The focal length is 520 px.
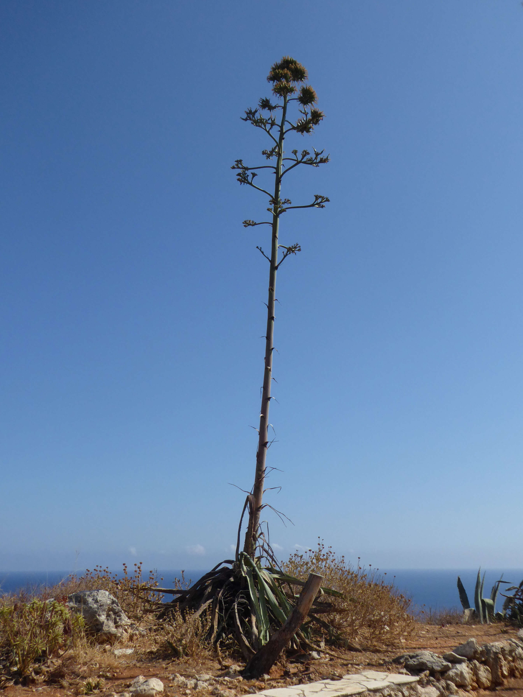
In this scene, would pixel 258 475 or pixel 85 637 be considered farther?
pixel 258 475

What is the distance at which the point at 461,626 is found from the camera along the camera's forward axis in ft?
30.1

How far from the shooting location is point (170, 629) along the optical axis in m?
5.61

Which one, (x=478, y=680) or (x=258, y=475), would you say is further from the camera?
(x=258, y=475)

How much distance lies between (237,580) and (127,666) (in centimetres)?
177

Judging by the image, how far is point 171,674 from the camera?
4816mm

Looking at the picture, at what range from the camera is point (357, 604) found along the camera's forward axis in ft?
22.2

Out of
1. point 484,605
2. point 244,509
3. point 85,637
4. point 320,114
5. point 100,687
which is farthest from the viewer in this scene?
point 484,605

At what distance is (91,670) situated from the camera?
488cm

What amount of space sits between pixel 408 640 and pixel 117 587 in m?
4.09

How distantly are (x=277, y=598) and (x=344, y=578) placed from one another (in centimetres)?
163

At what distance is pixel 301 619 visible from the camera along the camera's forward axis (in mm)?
4996

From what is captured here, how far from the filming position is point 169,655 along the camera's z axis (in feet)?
17.8

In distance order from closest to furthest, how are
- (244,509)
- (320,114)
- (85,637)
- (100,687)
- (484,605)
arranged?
(100,687), (85,637), (244,509), (320,114), (484,605)

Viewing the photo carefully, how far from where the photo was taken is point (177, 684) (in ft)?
14.7

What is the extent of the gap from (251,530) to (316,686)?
261 cm

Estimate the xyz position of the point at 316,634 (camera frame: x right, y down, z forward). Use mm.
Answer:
(658, 3436, 6242)

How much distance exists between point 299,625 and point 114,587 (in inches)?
138

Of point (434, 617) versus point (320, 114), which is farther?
point (434, 617)

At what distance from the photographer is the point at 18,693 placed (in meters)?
4.43

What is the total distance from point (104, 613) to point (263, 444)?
2.87m

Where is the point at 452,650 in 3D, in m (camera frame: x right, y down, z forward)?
(2.35, 3.73, 6.42)

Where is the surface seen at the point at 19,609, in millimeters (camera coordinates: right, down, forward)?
(-2535, 2729, 5441)
